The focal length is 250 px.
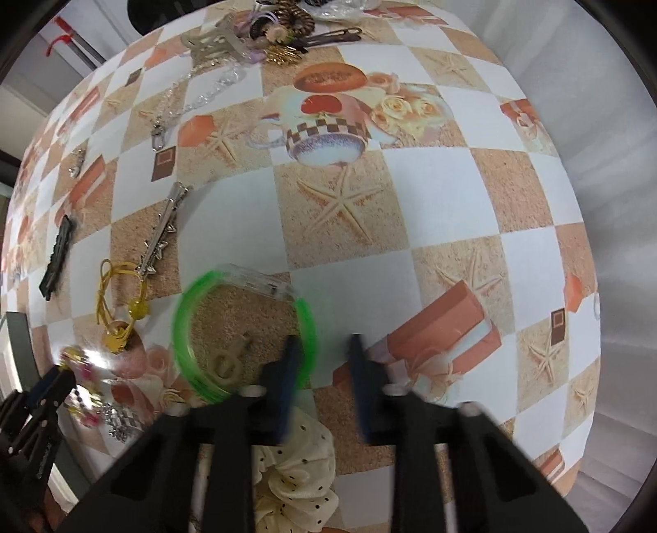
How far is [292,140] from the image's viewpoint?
0.457 feet

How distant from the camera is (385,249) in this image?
0.436 ft

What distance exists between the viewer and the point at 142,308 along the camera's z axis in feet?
0.418

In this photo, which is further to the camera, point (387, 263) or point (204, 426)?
point (387, 263)

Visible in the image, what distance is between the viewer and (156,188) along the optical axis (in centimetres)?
14.0

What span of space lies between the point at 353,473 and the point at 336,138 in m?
0.208

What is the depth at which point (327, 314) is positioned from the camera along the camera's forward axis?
0.131 m

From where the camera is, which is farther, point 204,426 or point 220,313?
point 220,313

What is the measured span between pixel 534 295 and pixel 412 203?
10.9 cm

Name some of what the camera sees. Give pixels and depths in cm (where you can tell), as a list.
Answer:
- silver clip (164, 229): 13.1 cm
- green bangle (182, 323)

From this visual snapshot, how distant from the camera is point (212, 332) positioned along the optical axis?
13.1cm

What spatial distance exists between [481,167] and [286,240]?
14.1cm

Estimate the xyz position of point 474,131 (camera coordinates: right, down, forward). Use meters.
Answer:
(0.112, -0.110, 0.138)

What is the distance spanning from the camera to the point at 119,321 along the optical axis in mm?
132

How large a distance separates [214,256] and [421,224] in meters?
0.119

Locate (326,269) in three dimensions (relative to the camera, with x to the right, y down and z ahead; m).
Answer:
(0.002, -0.005, 0.133)

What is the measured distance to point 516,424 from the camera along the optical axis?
0.395ft
